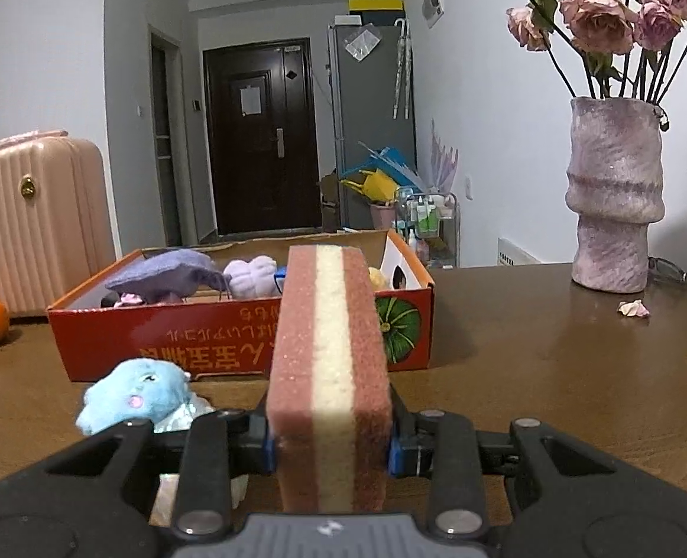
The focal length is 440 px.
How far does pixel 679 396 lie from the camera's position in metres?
0.264

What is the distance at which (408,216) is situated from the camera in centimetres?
204.5

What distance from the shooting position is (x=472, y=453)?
8.0 cm

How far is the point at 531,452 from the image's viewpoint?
0.252 ft

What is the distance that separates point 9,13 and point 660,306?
380.7 cm

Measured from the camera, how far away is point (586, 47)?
0.333 metres

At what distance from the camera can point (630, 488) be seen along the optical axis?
5.6 centimetres

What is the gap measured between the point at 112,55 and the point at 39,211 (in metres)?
2.668

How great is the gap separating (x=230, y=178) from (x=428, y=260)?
326.7 centimetres

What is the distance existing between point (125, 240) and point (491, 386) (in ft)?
9.618

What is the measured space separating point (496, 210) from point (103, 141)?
7.745 ft

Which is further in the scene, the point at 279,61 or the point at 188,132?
the point at 279,61

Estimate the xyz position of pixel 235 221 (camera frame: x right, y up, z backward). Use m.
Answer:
(-1.233, 0.653, -4.897)

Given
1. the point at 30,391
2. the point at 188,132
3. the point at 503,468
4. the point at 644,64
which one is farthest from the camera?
the point at 188,132

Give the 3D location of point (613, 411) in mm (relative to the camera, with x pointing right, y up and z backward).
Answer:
(197, -95, -266)

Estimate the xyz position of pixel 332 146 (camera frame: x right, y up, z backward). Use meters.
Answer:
(-0.115, 1.449, -4.691)

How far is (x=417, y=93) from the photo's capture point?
2.736 m

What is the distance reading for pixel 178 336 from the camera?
332 mm

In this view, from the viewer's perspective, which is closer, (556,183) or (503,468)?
(503,468)

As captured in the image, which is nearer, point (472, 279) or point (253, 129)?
point (472, 279)

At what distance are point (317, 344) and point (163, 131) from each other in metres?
4.113

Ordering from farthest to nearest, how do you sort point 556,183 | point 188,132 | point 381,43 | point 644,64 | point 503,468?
point 188,132 → point 381,43 → point 556,183 → point 644,64 → point 503,468

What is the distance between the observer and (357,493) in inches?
4.25
